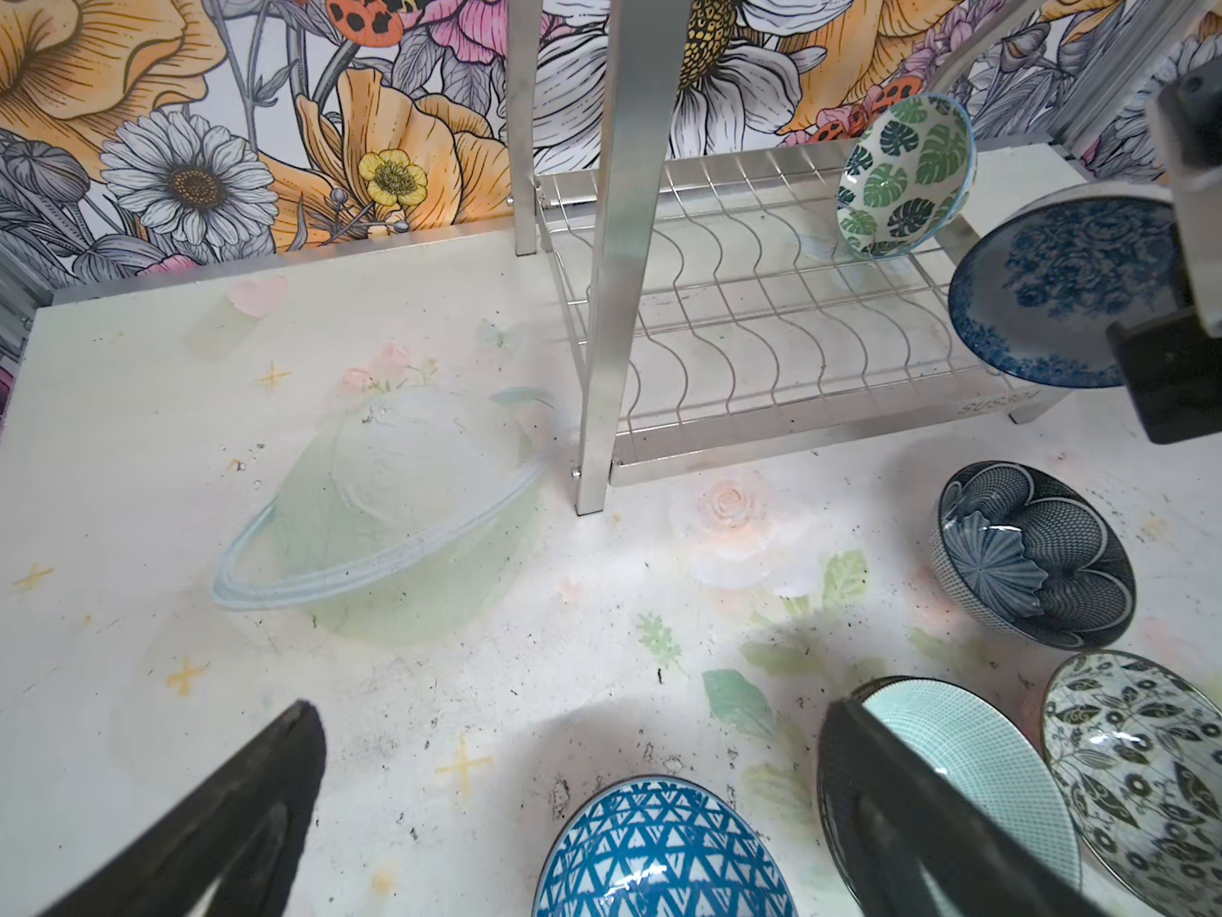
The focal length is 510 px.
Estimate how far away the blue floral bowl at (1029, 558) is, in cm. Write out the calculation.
Physical size ≈ 10.1 cm
Edges: (1012, 633), (1060, 482)
Size in pixels = √((1060 − 1012)² + (633 − 482)²) = 158 px
Distance = focal length × physical size ÷ size in pixels = 510 × 10.1 ÷ 158 = 32.6 cm
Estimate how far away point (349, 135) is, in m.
0.459
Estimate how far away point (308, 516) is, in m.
0.378
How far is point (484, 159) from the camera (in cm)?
50.8
